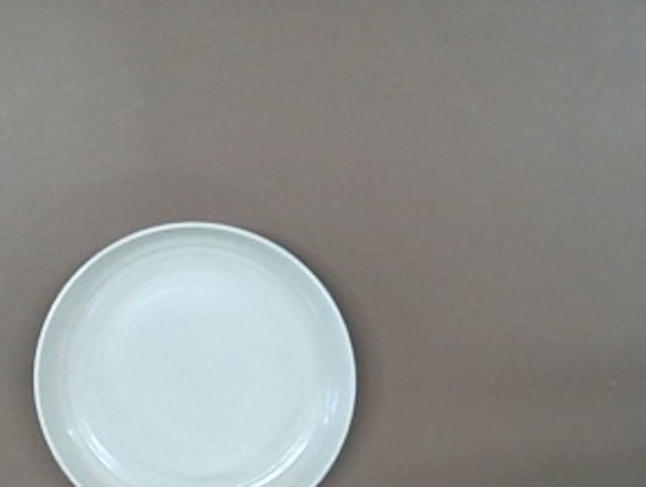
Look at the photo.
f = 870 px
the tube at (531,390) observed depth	not in view
